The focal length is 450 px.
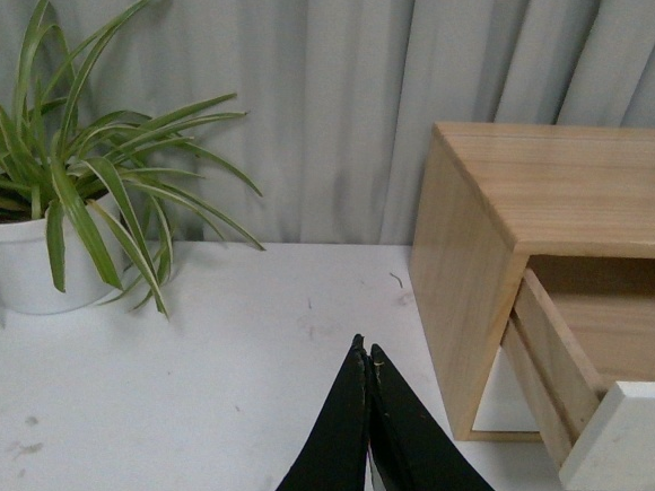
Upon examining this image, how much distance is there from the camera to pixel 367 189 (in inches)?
24.58

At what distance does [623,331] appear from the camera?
0.363 meters

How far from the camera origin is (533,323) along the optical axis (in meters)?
0.289

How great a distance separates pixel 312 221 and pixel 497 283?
374 mm

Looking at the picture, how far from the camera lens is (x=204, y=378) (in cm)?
45.1

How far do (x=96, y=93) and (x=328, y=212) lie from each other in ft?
1.087

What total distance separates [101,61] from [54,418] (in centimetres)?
39.3

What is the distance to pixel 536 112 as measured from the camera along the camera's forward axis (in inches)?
21.93

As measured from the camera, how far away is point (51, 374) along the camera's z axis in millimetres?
443

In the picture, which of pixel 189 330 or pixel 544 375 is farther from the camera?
pixel 189 330

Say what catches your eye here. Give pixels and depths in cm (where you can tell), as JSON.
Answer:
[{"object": "drawer", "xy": [635, 433], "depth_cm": 21.2}, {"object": "white pot", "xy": [25, 259], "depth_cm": 45.4}, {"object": "cabinet", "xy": [544, 186]}]

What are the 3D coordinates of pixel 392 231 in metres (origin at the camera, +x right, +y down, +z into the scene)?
(0.095, -0.020, 0.662)

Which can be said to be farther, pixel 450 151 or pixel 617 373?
pixel 450 151

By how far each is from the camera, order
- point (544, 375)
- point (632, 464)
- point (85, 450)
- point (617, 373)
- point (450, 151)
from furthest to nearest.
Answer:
point (450, 151) → point (85, 450) → point (617, 373) → point (544, 375) → point (632, 464)

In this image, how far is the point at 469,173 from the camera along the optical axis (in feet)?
1.273

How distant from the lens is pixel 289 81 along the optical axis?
1.793ft

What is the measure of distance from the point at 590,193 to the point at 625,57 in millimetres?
254

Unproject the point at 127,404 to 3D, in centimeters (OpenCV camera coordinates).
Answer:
(-18.9, 15.0, 41.8)
